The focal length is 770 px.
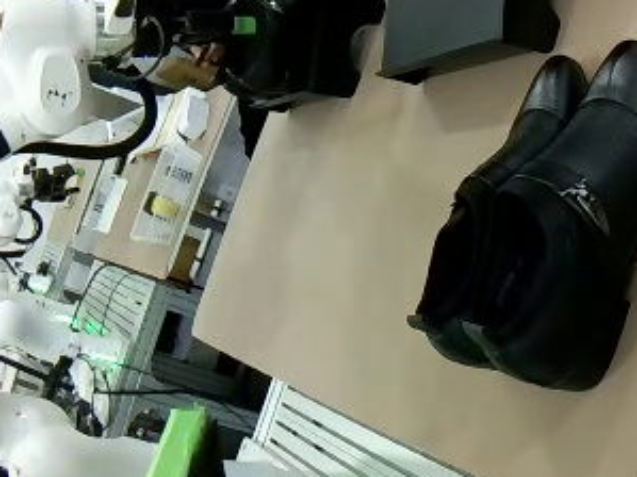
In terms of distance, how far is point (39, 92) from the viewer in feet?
2.912

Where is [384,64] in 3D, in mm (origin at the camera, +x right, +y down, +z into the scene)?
(71, -191, 836)

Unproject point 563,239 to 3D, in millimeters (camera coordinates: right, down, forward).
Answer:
(155, 1, 476)

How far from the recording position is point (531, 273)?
0.481 m

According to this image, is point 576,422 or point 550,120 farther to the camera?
point 550,120

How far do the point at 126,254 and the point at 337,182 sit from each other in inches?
58.03

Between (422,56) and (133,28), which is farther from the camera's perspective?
(133,28)

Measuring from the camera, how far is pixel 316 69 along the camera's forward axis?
3.332ft

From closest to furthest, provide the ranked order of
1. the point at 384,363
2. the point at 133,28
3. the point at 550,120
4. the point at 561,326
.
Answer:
1. the point at 561,326
2. the point at 550,120
3. the point at 384,363
4. the point at 133,28

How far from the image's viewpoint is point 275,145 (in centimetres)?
122.5

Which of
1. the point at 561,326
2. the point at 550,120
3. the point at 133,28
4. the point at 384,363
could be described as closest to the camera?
the point at 561,326

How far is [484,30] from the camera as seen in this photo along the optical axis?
2.217 feet

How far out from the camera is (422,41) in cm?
76.7

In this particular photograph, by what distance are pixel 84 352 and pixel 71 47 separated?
1509 mm

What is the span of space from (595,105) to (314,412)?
0.701m

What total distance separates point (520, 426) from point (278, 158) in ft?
2.364

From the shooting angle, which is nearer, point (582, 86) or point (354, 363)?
point (582, 86)

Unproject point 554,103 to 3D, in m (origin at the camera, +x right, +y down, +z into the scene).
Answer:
(0.187, -0.108, 0.588)

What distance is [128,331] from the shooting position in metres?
2.158

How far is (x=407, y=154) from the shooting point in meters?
0.852

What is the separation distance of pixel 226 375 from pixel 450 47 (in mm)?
1583

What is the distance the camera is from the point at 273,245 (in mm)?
1082

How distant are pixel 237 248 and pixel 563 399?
753mm
